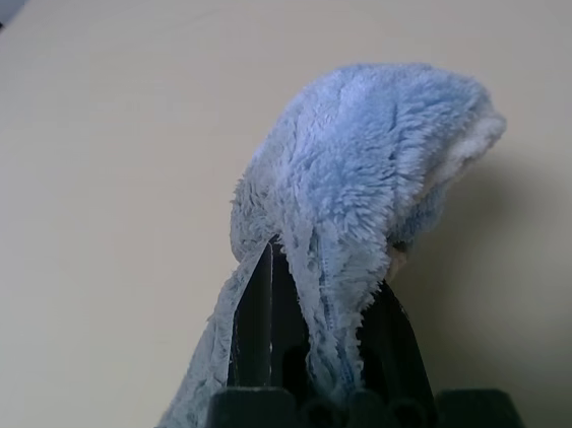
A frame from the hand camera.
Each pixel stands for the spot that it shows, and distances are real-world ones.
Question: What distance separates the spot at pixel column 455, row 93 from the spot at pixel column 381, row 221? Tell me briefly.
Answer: approx 0.037 m

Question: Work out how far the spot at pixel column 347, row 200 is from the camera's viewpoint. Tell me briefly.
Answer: Maybe 0.085 m.

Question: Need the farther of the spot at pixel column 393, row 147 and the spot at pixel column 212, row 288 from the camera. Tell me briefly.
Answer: The spot at pixel column 212, row 288 is more distant.

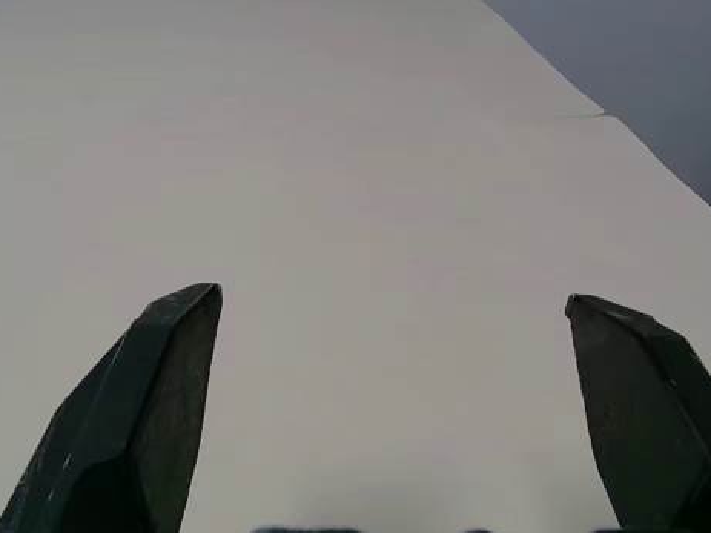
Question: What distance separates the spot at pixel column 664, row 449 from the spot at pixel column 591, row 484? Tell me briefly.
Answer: approx 0.119 m

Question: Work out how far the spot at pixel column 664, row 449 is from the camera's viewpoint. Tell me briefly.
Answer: Maybe 0.087 m.

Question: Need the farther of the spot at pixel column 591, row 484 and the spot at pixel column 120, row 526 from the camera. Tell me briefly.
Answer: The spot at pixel column 591, row 484 is more distant.

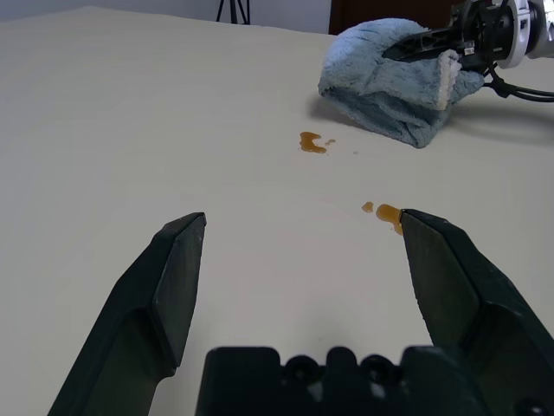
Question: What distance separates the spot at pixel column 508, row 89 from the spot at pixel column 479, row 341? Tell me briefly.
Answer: approx 0.386 m

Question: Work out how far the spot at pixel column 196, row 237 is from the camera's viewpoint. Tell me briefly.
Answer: Maybe 0.117 m.

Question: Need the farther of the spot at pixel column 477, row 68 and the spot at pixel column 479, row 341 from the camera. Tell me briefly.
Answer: The spot at pixel column 477, row 68 is more distant.

